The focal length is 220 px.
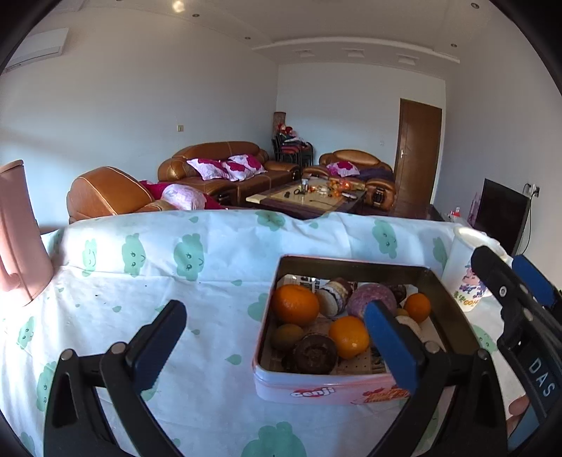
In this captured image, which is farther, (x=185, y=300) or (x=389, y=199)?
(x=389, y=199)

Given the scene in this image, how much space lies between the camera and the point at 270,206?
163.0 cm

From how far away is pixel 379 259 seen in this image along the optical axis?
285 millimetres

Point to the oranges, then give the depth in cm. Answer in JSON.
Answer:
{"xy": [294, 304], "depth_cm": 18.7}

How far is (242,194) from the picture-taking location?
2375 mm

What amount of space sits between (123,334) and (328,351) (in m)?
0.205

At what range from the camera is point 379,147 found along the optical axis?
3.570 metres

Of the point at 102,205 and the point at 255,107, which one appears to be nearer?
the point at 102,205

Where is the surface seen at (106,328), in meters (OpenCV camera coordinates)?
(-0.188, 0.098, 0.170)

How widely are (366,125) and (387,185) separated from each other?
1525 millimetres

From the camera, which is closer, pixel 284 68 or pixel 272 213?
pixel 272 213

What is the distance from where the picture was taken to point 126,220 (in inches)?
11.28

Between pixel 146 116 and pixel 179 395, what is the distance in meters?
2.765

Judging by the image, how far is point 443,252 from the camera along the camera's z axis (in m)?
0.291

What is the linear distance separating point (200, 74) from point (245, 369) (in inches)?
135.18

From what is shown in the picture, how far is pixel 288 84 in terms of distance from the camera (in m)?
3.828

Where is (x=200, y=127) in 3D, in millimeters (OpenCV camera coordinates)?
(-1077, -1640, 2673)

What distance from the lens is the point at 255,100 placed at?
11.445ft
